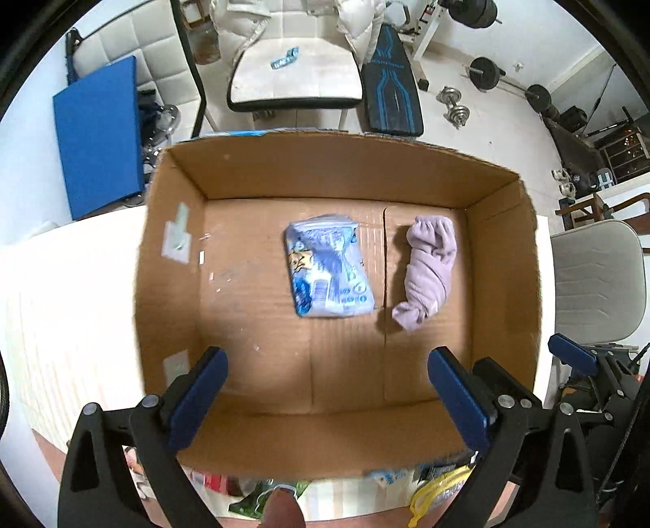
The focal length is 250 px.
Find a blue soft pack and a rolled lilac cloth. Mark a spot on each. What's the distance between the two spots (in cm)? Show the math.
Blue soft pack: pixel (328, 271), depth ~ 21.1 cm
Rolled lilac cloth: pixel (429, 270), depth ~ 20.6 cm
Gap in the image plane ~ 8.8 cm
Depth gap = 21.1 - 20.6 = 0.5 cm
Distance = sqrt(gap in the image plane**2 + depth gap**2) = sqrt(8.8**2 + 0.5**2) = 8.8 cm
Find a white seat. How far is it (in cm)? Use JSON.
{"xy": [293, 77], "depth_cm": 58.2}
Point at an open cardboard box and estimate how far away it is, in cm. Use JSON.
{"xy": [171, 284], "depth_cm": 16.8}
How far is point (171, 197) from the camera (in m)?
0.159
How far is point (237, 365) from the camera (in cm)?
22.4
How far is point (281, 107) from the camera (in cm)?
60.4
